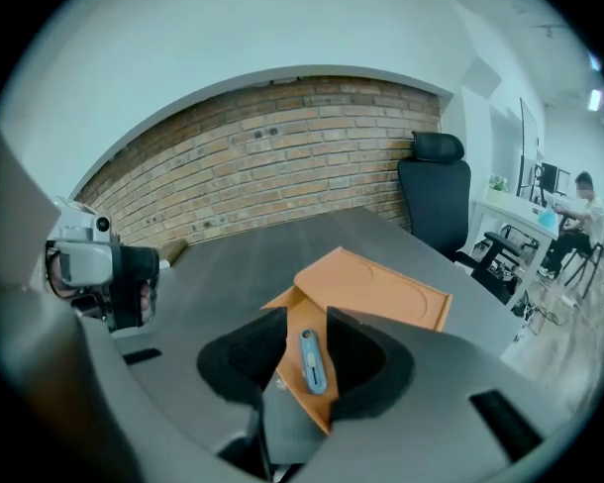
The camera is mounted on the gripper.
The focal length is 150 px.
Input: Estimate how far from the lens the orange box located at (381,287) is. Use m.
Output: ~0.228 m
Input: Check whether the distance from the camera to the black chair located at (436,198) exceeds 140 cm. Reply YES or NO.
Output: NO
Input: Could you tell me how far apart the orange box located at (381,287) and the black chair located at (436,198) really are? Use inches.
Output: ~28.7 in
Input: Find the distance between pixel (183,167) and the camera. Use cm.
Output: ~57.8 cm
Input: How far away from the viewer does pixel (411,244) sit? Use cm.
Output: ~40.8 cm
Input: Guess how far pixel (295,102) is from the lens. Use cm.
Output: ~51.3 cm
